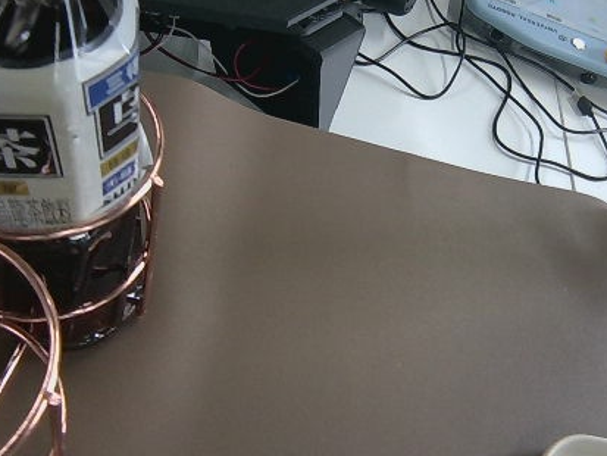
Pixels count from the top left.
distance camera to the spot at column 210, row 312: 13.9 in
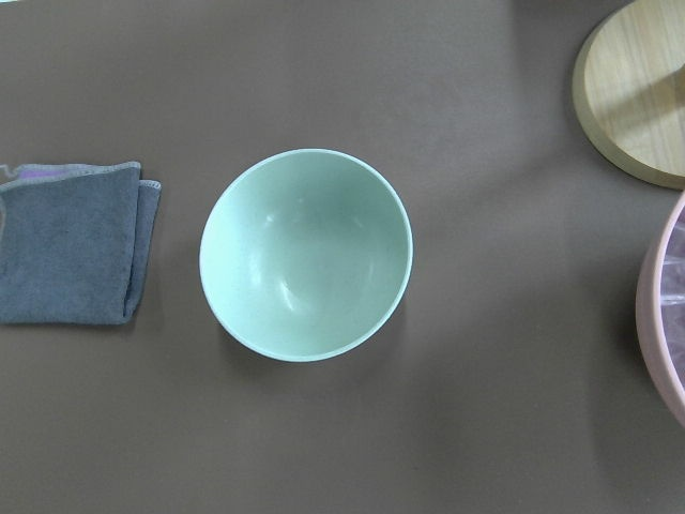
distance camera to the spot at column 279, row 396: 13.6 in
